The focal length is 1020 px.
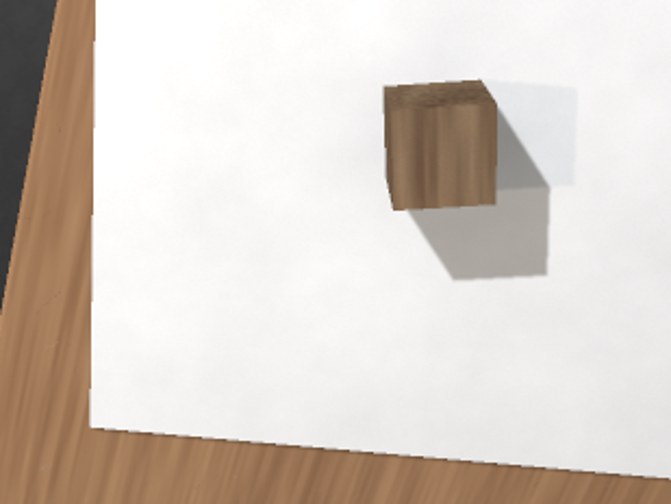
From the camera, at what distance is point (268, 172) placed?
0.407 metres

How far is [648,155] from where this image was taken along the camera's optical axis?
408mm

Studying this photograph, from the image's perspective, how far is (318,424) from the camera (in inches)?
17.78

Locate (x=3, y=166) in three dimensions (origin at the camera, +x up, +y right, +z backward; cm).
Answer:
(9.7, -37.3, -113.1)

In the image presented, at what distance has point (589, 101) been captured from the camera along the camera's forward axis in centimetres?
39.9

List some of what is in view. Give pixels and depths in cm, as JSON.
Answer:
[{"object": "block", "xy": [439, 144], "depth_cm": 36.6}]

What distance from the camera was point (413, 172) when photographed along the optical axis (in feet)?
1.211

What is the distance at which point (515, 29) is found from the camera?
1.273 feet

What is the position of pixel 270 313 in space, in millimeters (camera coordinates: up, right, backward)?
(-26, -28, -430)

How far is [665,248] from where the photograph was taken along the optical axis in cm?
42.3

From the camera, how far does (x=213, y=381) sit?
0.442 m
